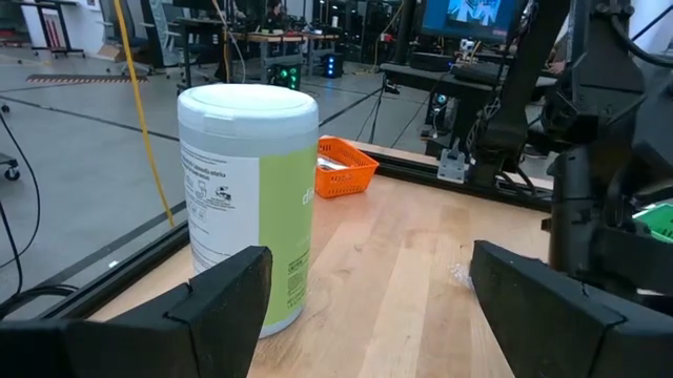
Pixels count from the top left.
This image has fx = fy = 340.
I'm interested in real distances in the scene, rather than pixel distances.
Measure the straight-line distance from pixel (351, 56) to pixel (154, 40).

9.4 feet

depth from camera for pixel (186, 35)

11.8 feet

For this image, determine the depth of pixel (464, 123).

3.6 feet

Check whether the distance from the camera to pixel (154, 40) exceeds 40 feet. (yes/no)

no

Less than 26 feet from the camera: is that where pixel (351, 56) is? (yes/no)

yes

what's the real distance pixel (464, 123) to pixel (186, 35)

11.6 feet

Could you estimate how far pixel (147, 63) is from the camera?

16.8 feet

